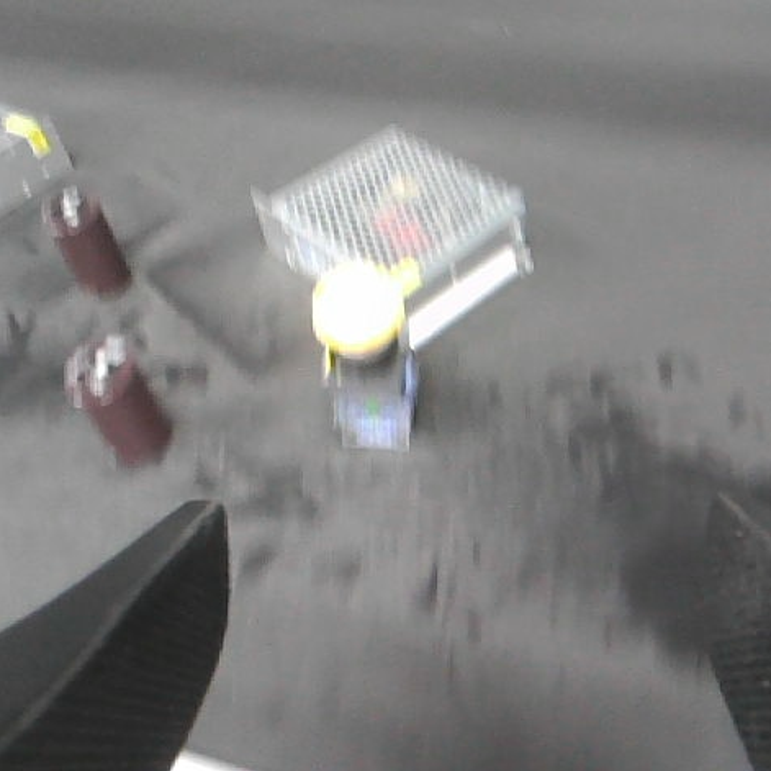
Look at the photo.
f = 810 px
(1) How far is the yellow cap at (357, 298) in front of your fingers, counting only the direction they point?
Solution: Around 22.8 centimetres forward.
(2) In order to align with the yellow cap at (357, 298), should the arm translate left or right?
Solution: Going by the photo, left.
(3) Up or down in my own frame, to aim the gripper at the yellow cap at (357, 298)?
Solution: Shift down.
